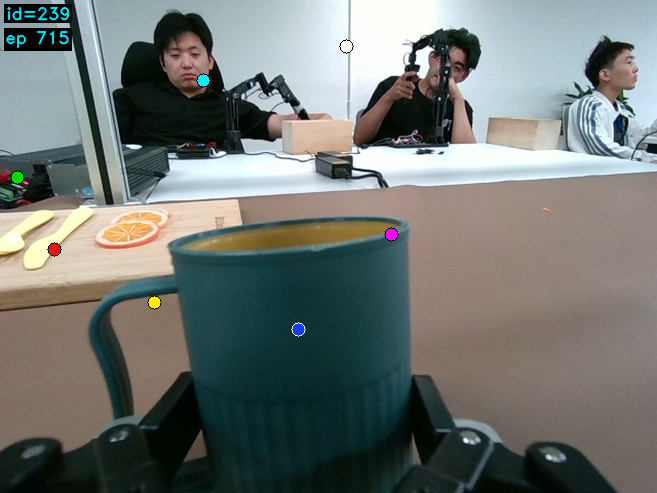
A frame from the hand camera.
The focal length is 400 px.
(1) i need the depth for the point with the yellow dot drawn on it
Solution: ~11.8 inches
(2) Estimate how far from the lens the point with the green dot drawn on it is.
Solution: ~27.2 inches
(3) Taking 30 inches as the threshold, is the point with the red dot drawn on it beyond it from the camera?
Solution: no
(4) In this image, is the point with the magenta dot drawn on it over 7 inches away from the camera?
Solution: no
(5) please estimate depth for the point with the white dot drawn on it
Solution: ~108.1 inches
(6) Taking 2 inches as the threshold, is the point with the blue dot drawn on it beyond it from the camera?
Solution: yes
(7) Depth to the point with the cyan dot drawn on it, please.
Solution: ~60.6 inches
